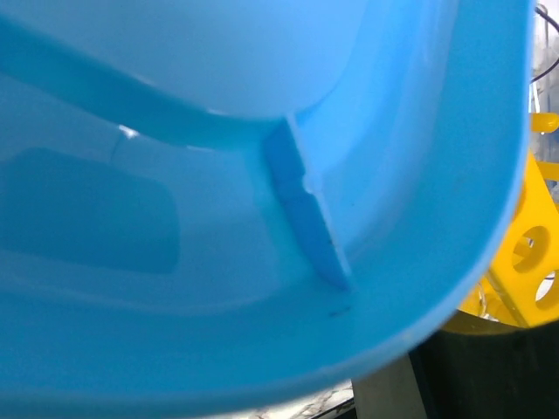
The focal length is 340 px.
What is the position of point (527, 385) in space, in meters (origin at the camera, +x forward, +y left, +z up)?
(0.040, -0.029, -0.020)

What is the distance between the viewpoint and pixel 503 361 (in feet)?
0.14

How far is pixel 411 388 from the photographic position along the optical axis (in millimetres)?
65

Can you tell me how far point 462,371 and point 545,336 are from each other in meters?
0.02

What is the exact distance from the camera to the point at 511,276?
14.8 centimetres

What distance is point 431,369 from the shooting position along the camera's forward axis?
0.06m

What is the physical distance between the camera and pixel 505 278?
14.7cm

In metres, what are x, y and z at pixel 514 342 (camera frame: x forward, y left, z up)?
(0.041, -0.029, -0.016)

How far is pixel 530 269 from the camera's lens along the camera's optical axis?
0.15 metres

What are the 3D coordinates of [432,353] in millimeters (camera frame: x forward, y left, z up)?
(56, -25, -23)

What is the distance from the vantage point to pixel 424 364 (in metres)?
0.06

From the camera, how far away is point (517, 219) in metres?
0.14

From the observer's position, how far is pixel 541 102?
0.24 metres

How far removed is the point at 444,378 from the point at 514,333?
0.063ft
